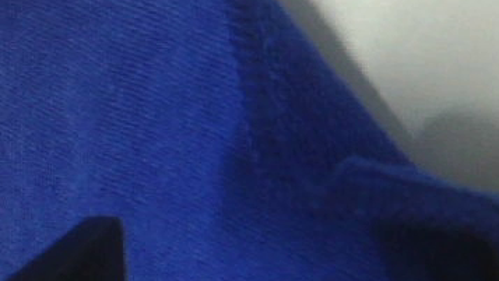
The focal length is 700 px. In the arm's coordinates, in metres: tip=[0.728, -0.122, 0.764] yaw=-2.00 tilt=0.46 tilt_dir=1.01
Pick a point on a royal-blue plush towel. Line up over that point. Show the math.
Royal-blue plush towel: at (78, 59)
Spot straight below the gripper: (330, 246)
Gap right in the picture ≈ -0.055 m
Gap up in the picture ≈ 0.027 m
Picture right, in the arm's axes = (cos(yaw), sin(yaw)) = (cos(-2.00), sin(-2.00)) = (-0.416, -0.909)
Picture up, in the arm's axes = (-sin(yaw), cos(yaw)) = (0.909, -0.416)
Move = gap right · picture right + gap up · picture up = -0.055 · (-0.416, -0.909) + 0.027 · (0.909, -0.416) = (0.047, 0.039) m
Goal = tip + move = (0.728, -0.122) + (0.047, 0.039) = (0.775, -0.083) m
Length of the move = √(0.047² + 0.039²) = 0.061 m
Already lined up (within 0.02 m)? 0.061 ≥ 0.02, so no
